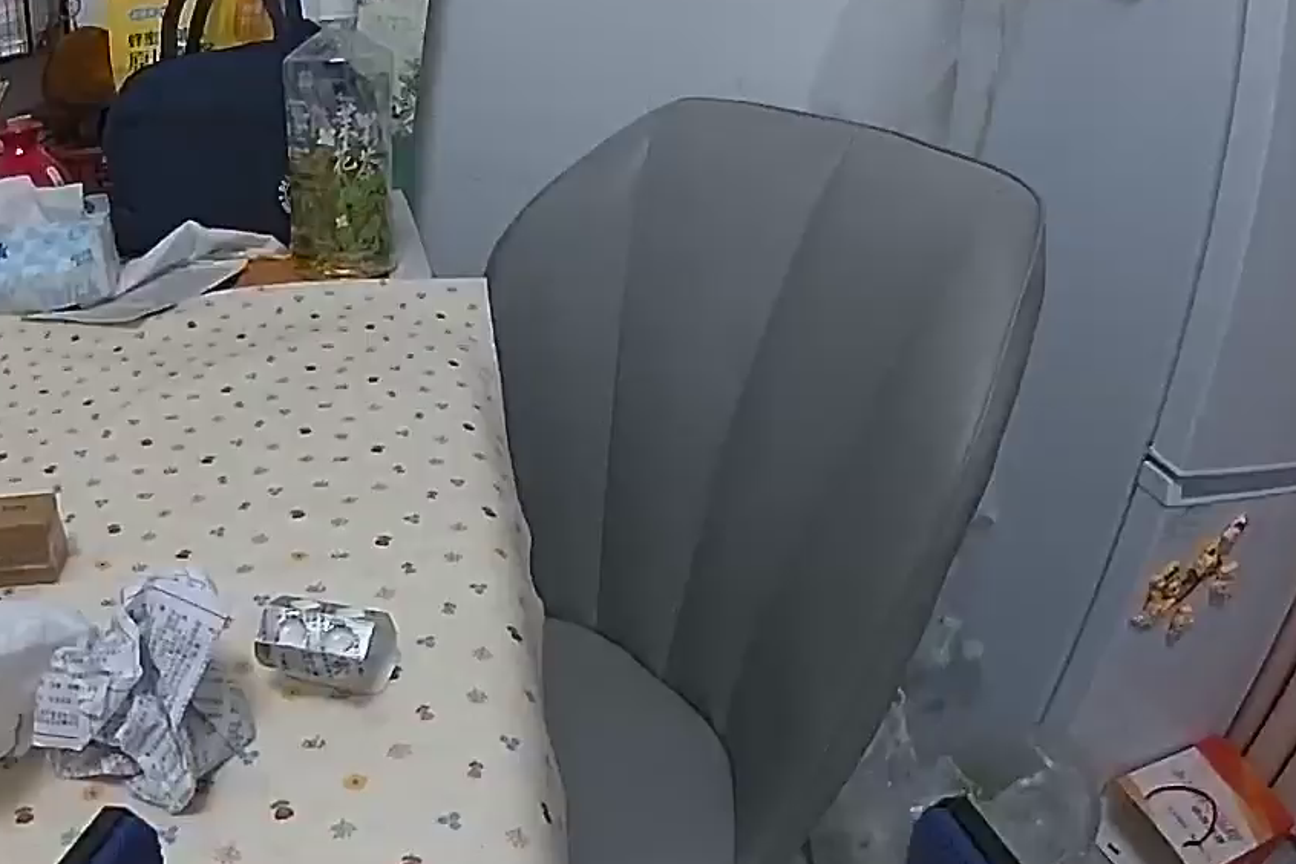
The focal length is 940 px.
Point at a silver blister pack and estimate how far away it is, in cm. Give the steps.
Pixel: (325, 647)
Endpoints: (318, 692), (333, 602)
Size in pixels = √((333 − 318)² + (692 − 602)²) = 91 px
Real size ≈ 3.2 cm
Distance from the camera = focal length × real size / size in pixels = 940 × 3.2 / 91 = 33.1 cm
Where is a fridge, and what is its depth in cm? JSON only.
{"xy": [1206, 134], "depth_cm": 69.3}
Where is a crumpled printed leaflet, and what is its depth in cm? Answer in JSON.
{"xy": [157, 700], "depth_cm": 27.0}
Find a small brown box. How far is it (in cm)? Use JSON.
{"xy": [11, 535], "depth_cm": 35.9}
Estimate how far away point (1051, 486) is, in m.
1.02
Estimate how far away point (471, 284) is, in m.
0.68
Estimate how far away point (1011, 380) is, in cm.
47.6
